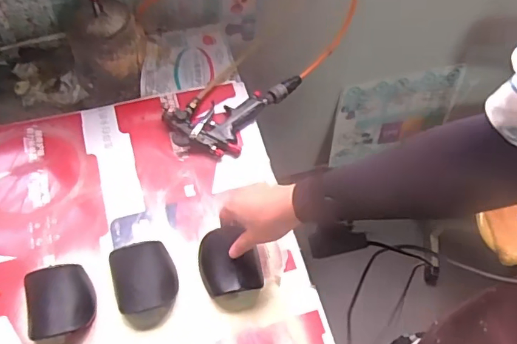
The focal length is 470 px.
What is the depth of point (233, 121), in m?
0.78
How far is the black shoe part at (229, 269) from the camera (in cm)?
65.7
